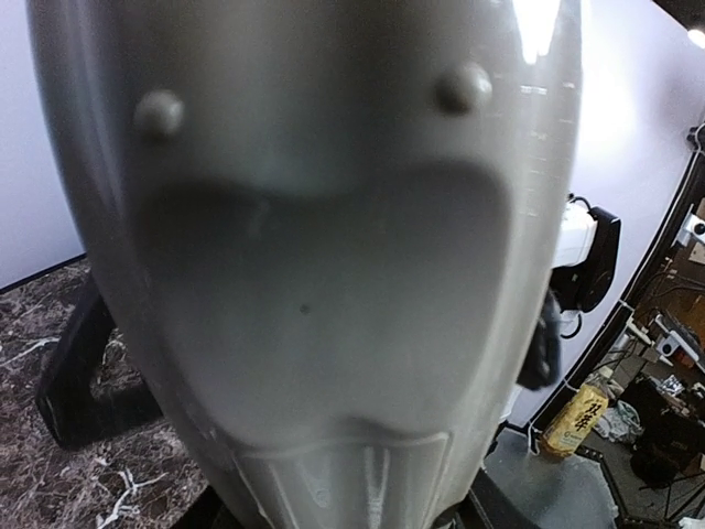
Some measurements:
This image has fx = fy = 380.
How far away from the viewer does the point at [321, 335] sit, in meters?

I'd estimate 0.052 m.

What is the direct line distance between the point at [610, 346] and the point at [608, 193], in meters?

0.309 m or so.

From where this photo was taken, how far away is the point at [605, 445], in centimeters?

Around 228.7 cm.

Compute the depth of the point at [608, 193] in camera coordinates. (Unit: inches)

22.4 in.

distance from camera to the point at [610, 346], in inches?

Depth: 24.7 in.

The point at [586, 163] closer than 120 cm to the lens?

yes

